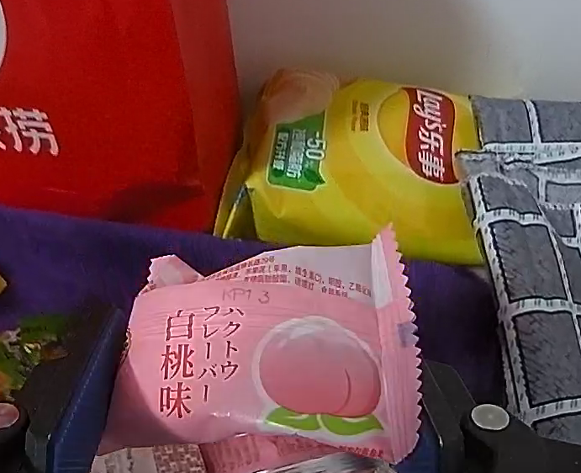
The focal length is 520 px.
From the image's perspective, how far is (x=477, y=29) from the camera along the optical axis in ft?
0.953

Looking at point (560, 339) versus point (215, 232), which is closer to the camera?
point (560, 339)

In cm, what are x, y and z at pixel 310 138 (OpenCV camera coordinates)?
(1.1, -5.0, 26.3)

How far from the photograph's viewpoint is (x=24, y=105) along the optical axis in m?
0.198

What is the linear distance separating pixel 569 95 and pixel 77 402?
0.359 m

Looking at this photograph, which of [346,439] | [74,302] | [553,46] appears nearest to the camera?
[346,439]

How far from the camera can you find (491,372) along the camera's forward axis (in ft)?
0.687

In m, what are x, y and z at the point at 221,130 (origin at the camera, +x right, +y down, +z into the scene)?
(-0.035, -0.053, 0.258)

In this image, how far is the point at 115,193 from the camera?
0.237 m

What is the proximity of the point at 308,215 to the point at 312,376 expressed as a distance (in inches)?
6.57

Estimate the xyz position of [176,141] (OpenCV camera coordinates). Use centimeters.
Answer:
(-4.8, -3.9, 21.0)

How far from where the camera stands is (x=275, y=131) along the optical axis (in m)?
0.267

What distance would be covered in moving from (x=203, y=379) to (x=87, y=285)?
188mm

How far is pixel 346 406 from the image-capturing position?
87 millimetres

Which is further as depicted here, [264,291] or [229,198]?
[229,198]

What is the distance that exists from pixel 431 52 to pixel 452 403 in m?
0.268

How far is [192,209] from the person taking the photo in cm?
24.8

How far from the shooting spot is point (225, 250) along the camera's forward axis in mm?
241

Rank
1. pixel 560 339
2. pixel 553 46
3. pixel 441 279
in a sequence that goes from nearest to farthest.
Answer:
pixel 560 339, pixel 441 279, pixel 553 46

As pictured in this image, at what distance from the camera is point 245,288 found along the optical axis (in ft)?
0.332

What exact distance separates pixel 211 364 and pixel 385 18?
260 mm

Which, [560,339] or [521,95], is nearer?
[560,339]

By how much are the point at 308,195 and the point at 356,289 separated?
15.2 centimetres
